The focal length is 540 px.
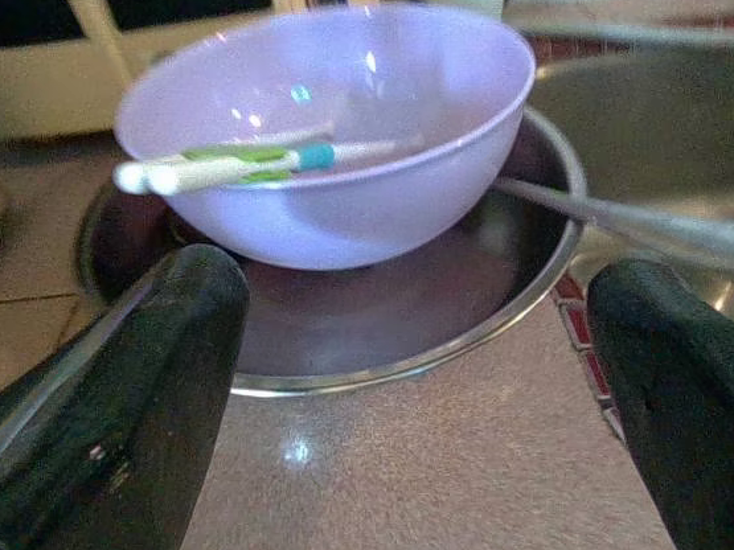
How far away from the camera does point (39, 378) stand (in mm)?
71

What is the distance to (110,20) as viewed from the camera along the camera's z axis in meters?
0.230

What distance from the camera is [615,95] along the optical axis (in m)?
0.335

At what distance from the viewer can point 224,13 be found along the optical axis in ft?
0.761

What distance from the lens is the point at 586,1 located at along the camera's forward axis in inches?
14.38

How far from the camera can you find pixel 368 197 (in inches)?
5.65

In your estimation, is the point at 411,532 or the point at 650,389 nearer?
the point at 650,389

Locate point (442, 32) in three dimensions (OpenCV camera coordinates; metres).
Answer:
(0.031, -0.101, 0.218)

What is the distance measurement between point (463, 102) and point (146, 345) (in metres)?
0.181

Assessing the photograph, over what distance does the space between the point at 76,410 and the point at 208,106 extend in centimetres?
17.6

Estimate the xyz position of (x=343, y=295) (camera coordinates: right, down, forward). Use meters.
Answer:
(-0.009, 0.008, 0.194)

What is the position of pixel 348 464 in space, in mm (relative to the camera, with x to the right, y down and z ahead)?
(-5, 54, 153)

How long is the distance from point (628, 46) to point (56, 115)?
1.068ft

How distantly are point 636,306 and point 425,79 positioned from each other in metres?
0.171

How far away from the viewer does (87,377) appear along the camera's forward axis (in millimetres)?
65

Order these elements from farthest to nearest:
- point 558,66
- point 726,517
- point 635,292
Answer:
1. point 558,66
2. point 635,292
3. point 726,517

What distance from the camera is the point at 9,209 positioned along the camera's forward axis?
233 millimetres

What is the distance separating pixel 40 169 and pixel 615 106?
34.0cm

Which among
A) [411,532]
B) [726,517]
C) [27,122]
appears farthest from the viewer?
[27,122]

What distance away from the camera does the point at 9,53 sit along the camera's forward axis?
0.780 feet

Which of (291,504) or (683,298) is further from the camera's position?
(291,504)

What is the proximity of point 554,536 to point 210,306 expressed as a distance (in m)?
0.106

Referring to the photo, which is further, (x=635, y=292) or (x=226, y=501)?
(x=226, y=501)
